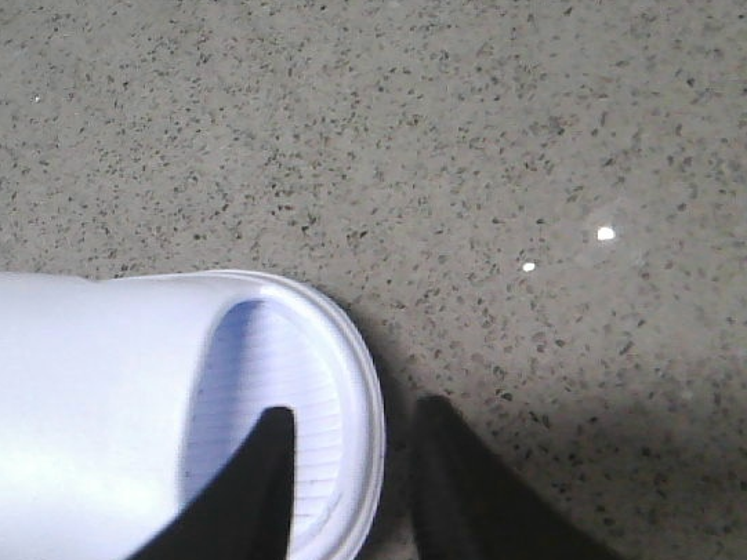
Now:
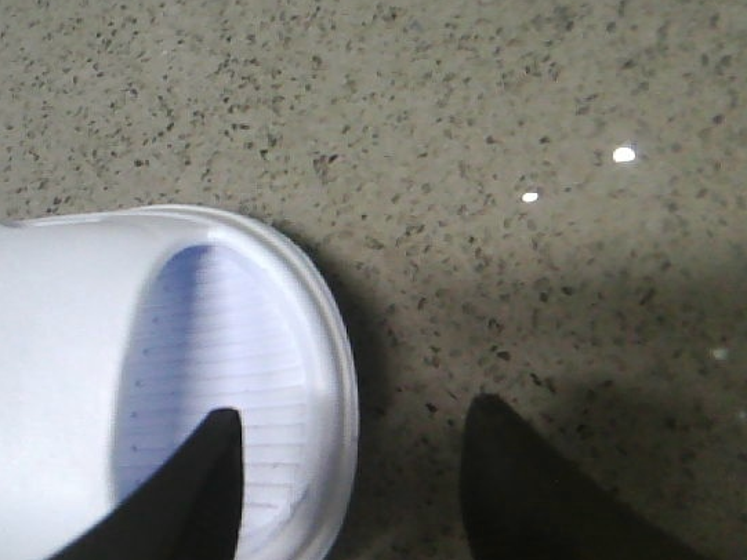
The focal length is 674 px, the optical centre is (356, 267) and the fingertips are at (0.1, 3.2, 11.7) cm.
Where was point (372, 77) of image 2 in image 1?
[397, 170]
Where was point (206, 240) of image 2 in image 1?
[258, 296]
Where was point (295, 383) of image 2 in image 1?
[331, 413]
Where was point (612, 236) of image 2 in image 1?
[596, 299]
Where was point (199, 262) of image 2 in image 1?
[249, 316]
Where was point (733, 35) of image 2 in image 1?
[694, 141]
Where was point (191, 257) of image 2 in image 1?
[242, 312]
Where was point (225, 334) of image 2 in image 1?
[272, 375]
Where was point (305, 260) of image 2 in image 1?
[342, 313]
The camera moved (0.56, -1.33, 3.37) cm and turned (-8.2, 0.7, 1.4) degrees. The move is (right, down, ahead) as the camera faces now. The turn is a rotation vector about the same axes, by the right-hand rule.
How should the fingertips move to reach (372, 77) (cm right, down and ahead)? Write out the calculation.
Match in image 1: (397, 170)
Lens distortion: small
With the camera's turn undone = (397, 170) rotated by (8.2, -0.7, -1.4) degrees = (386, 68)
Disparity in x = 386 - 372 = 14 px
Pixels from centre = 386 - 356 = 30 px
Depth = (focal length · move right - pixels from centre · move ahead) / disparity = (674 · 0.56 - 30 · 3.37) / 14 = (377.44 - 101.1) / 14 = 276.34 / 14 = 19.7 cm
Right of the camera = (x - centre x) · depth / focal length = (372 - 356) · 19.7 / 674 = 0.5 cm
Down from the camera = (y - centre y) · depth / focal length = (77 - 267) · 19.7 / 674 = -5.6 cm
From the fingertips = (right, down, depth) - fingertips = (0.5, -5.6, 19.7) - (0.1, 3.2, 11.7) = (0.4, -8.8, 8.0) cm
Between the fingers? no
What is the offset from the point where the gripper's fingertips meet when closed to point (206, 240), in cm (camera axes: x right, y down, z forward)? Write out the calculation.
Match in image 1: (258, 296)
Lens distortion: small
With the camera's turn undone = (258, 296) rotated by (8.2, -0.7, -1.4) degrees = (249, 202)
Disparity in x = 249 - 206 = 43 px
Pixels from centre = 249 - 356 = -107 px
Depth = (focal length · move right - pixels from centre · move ahead) / disparity = (674 · 0.56 - (-107) · 3.37) / 43 = (377.44 - (-360.59)) / 43 = 738.03 / 43 = 17.2 cm
Right of the camera = (x - centre x) · depth / focal length = (206 - 356) · 17.2 / 674 = -3.8 cm
Down from the camera = (y - centre y) · depth / focal length = (240 - 267) · 17.2 / 674 = -0.7 cm
From the fingertips = (right, down, depth) - fingertips = (-3.8, -0.7, 17.2) - (0.1, 3.2, 11.7) = (-3.9, -3.9, 5.5) cm
Between the fingers? no
